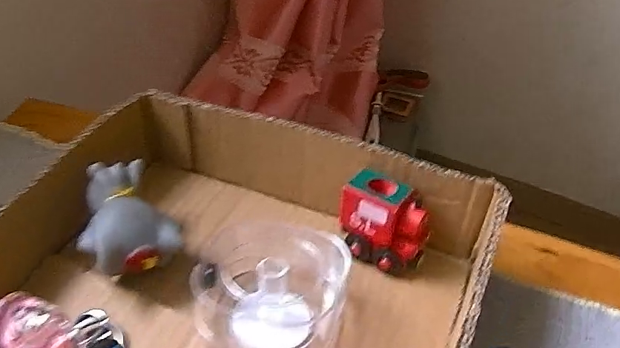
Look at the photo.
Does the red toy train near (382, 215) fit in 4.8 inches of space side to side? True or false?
true
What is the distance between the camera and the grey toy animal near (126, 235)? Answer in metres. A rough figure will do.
approximately 0.29 metres
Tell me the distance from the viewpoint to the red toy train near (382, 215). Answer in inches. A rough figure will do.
approximately 12 inches
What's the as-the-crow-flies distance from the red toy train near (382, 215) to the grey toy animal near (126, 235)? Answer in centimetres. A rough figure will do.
approximately 14 centimetres
